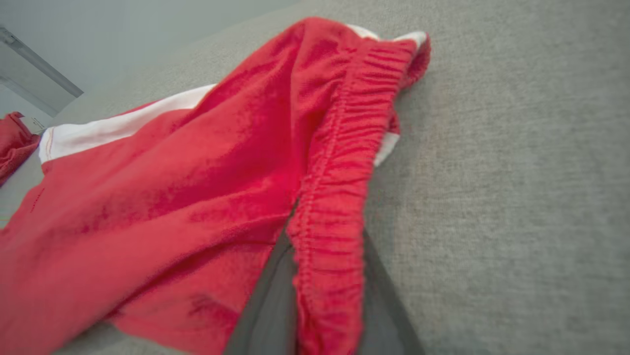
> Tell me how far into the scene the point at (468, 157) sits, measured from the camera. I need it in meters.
Estimated at 0.087 meters.
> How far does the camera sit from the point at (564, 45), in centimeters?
I'd estimate 9.7 centimeters.
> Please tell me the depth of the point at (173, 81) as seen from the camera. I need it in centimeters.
About 23.2 centimeters from the camera.
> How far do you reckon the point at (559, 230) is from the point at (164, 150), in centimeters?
approx 15.5 centimeters
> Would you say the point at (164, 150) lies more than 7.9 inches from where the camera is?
no
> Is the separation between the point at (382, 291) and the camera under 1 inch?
no
